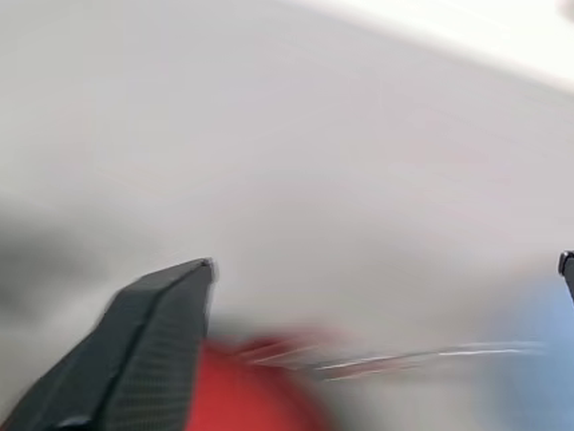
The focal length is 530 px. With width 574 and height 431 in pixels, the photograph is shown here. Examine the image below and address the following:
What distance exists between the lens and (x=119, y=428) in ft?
0.215

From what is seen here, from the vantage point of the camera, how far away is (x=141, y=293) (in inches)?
3.19

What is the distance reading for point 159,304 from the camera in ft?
0.257

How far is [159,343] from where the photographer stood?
0.077m

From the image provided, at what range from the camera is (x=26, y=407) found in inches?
2.55

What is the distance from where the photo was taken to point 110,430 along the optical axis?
63 mm

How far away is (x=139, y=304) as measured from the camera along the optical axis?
3.08 inches
